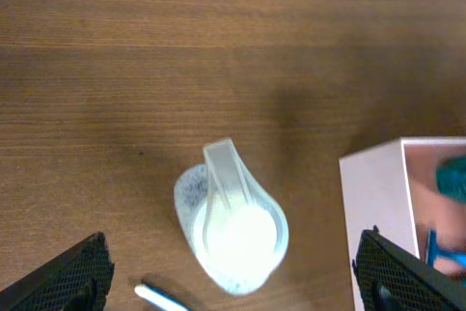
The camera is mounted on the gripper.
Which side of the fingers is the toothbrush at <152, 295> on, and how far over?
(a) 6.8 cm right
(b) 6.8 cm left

b

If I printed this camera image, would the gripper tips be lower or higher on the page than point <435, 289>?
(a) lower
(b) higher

b

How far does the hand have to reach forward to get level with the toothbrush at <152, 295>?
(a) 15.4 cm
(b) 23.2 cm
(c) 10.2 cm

c

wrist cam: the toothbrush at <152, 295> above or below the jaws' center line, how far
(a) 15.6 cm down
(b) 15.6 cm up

a

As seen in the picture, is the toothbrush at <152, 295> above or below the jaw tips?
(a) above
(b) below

b

